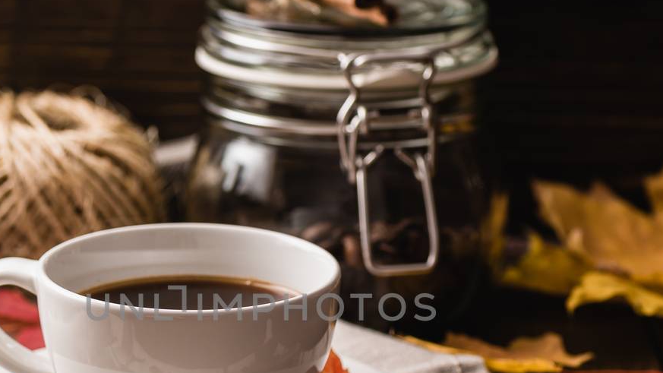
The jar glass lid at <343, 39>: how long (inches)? Approximately 4.3 in.
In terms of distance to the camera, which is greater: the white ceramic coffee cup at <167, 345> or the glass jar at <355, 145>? The glass jar.
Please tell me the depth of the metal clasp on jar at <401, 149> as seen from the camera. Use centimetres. Approximately 73.4 cm.
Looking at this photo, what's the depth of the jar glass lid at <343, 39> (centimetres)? Approximately 71.9 cm.
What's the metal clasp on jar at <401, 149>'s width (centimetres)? Approximately 3.5 cm.
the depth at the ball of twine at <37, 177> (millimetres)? Approximately 764 mm.
